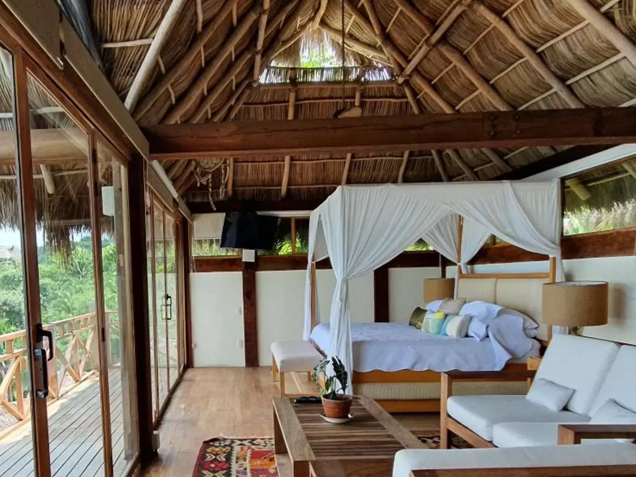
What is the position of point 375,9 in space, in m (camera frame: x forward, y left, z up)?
(5.27, -0.43, 2.12)

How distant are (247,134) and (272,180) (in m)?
3.73

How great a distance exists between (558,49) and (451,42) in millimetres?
994

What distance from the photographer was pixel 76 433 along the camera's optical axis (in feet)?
7.50

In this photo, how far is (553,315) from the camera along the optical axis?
4.15 m

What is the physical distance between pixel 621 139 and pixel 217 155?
2.81 metres

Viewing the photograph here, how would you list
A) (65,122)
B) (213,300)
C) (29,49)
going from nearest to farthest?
(29,49) < (65,122) < (213,300)

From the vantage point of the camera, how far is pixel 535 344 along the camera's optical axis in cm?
503

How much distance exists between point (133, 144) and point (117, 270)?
0.81 m

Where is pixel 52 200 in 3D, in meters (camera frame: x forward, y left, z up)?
(2.16, 1.27, 0.18)

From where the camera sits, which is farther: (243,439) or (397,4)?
(397,4)

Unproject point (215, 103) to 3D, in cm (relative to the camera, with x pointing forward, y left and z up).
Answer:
(526, 114, 137)

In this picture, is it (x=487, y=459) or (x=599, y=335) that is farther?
(x=599, y=335)

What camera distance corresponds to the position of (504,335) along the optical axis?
16.3 ft

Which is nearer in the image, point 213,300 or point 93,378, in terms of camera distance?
point 93,378

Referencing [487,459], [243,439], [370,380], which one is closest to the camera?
[487,459]

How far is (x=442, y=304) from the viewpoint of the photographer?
5.99 metres

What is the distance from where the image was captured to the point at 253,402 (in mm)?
4912

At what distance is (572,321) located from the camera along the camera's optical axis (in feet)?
13.3

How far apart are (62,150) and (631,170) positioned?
4546 millimetres

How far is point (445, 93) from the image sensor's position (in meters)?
5.81

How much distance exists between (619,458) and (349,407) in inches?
63.5

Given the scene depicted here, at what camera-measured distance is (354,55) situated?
6053 mm
